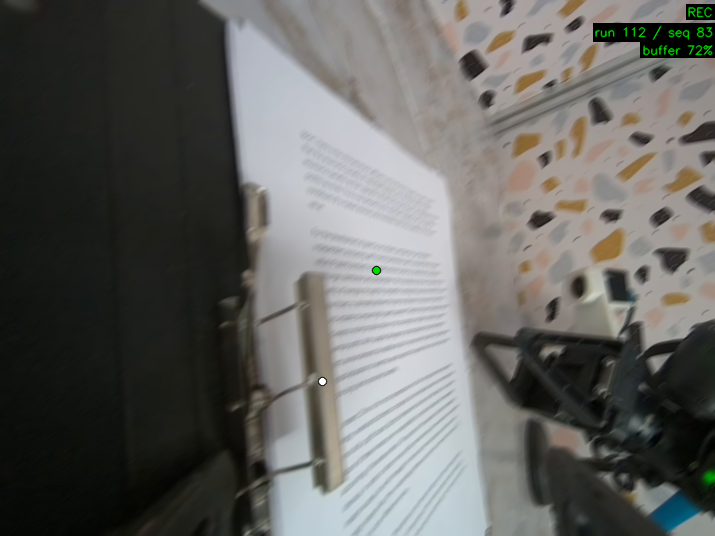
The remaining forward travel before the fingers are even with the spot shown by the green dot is 4 in.
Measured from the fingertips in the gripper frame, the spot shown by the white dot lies 1 in left, 1 in up and 1 in forward.
